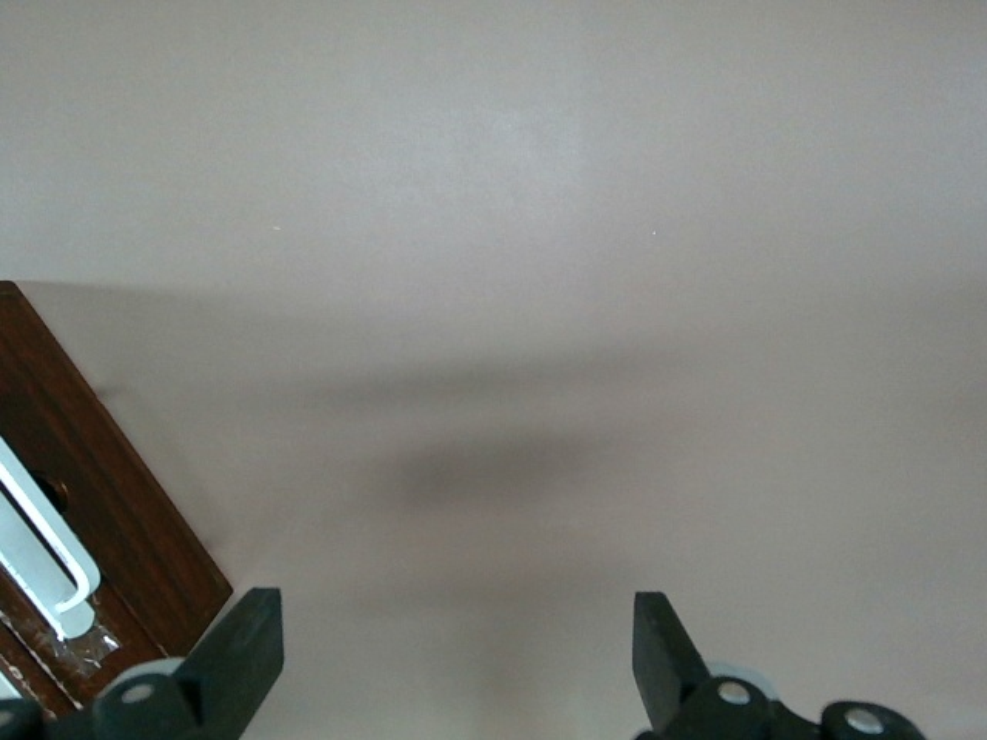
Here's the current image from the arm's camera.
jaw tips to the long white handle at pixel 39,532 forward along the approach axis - 21.4 cm.
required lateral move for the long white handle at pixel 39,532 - Left.
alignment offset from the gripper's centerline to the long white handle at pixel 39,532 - Left: 28.5 cm and down: 8.4 cm.
